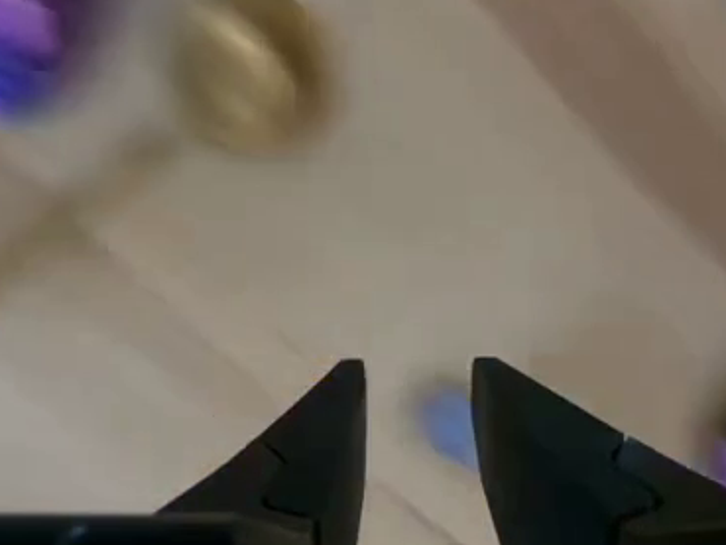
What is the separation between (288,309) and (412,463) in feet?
0.195

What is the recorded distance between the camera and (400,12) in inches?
6.11

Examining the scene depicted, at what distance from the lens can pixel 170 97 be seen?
0.151 metres

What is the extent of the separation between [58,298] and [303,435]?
0.112 m

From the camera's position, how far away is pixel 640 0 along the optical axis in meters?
0.162

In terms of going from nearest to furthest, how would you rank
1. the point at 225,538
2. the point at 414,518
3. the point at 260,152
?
the point at 225,538 → the point at 260,152 → the point at 414,518

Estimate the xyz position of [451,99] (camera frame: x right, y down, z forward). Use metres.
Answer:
(0.022, -0.044, 0.162)

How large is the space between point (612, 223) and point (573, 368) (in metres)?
0.043

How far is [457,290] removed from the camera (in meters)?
0.175

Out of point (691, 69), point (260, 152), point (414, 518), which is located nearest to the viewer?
point (260, 152)

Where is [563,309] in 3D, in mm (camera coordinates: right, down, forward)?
(57, 11, 181)

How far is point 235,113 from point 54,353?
80 millimetres

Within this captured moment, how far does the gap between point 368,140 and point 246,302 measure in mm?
52

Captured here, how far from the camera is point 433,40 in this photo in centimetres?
15.8

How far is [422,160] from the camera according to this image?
165 millimetres

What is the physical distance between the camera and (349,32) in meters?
0.155

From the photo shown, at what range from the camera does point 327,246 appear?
16.7 centimetres

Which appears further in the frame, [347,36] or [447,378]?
[447,378]

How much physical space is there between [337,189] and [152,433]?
0.083 metres

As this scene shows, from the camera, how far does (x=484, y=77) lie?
0.162 metres

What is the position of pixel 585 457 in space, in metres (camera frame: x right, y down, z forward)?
(0.025, 0.020, 0.071)

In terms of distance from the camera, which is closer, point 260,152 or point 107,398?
point 260,152

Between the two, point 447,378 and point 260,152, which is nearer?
point 260,152
